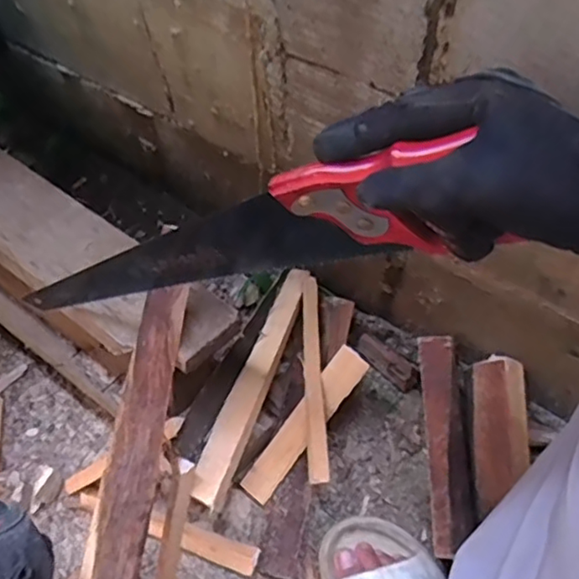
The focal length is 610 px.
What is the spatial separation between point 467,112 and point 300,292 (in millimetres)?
486

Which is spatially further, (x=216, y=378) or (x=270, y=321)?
(x=270, y=321)

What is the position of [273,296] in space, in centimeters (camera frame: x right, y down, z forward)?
(-2.0, 0.9, 79.1)

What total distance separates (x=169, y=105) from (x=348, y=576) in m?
0.571

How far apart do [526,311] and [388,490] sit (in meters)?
0.265

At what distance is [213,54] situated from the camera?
0.613m

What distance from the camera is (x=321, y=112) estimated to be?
0.570 metres

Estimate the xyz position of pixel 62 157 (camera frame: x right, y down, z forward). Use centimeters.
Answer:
(-36.4, -21.2, 97.6)

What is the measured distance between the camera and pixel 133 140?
2.863 feet

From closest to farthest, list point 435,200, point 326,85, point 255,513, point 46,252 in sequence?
point 435,200
point 326,85
point 46,252
point 255,513

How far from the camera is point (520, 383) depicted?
682 millimetres

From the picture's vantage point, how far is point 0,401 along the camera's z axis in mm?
782

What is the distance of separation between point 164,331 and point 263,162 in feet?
0.806

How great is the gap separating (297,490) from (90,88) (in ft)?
1.950

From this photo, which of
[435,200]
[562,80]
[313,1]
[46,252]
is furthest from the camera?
[46,252]

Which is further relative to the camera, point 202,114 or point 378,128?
point 202,114

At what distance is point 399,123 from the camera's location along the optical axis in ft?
1.122

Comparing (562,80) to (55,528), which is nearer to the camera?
(562,80)

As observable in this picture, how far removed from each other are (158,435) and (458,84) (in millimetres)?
392

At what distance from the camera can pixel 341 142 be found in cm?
35.8

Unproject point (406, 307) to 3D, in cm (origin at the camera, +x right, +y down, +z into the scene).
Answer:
(14.5, 2.2, 75.5)

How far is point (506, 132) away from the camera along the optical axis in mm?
308

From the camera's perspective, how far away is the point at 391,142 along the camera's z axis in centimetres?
34.8
